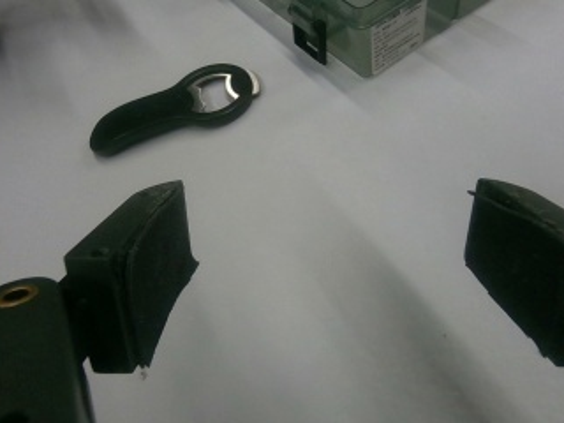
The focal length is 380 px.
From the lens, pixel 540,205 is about 7.8 centimeters away.
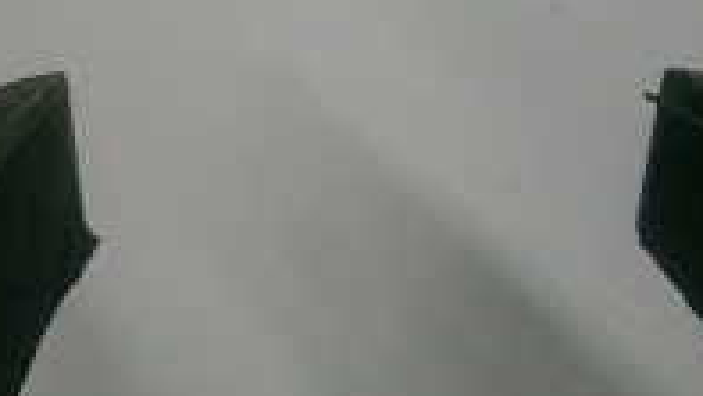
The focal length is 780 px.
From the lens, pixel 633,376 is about 13.0 centimeters away.
